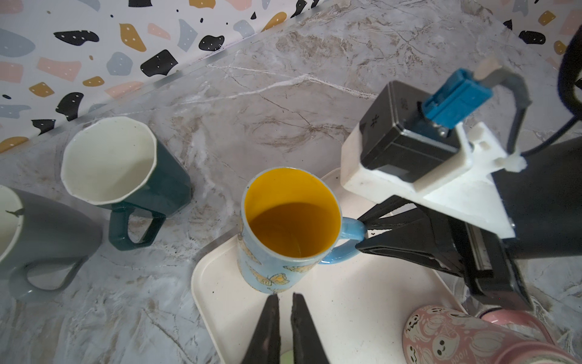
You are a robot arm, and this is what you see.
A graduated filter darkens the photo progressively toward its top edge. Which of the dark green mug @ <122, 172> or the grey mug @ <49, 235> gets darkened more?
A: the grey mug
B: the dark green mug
B
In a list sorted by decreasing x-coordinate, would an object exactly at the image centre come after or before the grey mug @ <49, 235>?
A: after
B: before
B
